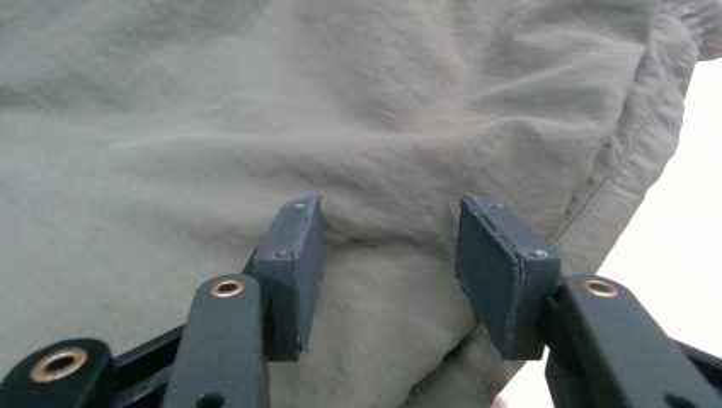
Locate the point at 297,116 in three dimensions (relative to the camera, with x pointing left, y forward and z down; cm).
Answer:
(2.7, 15.8, -3.7)

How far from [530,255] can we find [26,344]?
13.7cm

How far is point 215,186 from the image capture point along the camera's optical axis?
0.445ft

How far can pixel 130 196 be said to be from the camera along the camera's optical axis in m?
0.141

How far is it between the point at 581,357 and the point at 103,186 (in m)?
0.166

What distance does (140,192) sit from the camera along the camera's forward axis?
5.54 inches

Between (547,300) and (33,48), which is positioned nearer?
(547,300)

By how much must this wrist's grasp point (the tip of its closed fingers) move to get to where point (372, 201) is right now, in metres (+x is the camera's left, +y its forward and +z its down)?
(0.005, 0.005, -0.007)

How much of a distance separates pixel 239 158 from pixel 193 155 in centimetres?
1.7

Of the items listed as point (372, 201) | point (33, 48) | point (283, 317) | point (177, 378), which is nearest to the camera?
point (177, 378)

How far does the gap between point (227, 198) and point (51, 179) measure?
8.1 centimetres

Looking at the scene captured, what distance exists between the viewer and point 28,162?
154 mm

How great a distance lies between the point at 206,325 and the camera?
0.057 m

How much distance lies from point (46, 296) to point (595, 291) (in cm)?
15.3

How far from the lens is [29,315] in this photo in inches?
4.46

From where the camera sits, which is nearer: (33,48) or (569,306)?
(569,306)

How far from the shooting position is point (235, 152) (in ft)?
0.457

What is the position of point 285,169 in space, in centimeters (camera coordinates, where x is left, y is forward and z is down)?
(2.7, 13.5, -1.3)

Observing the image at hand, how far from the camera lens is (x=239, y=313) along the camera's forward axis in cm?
6.0

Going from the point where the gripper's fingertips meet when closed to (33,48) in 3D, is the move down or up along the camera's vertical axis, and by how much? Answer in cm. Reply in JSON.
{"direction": "up", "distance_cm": 8.1}

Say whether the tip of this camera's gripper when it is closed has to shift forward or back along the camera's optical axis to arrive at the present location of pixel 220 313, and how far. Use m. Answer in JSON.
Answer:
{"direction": "back", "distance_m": 0.052}

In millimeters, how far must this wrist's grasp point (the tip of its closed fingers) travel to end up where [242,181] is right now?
59

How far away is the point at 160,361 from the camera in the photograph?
0.205ft

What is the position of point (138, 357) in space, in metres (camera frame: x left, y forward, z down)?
(0.037, 0.061, 0.026)

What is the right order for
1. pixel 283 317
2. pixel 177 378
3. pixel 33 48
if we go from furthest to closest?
pixel 33 48
pixel 283 317
pixel 177 378
